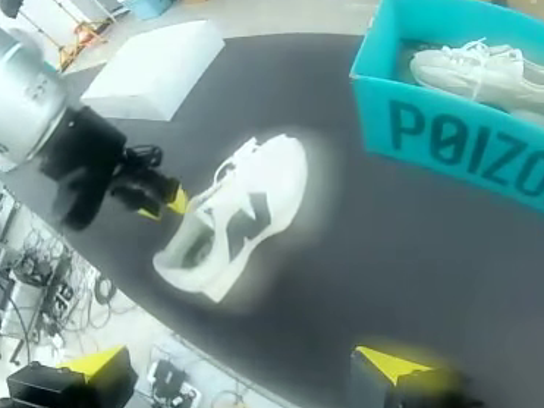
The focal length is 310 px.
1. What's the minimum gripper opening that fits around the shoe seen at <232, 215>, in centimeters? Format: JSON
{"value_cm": 11.2}
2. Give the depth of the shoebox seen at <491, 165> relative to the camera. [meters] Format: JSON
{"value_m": 0.302}
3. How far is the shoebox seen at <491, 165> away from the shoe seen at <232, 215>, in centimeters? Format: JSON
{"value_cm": 36.7}
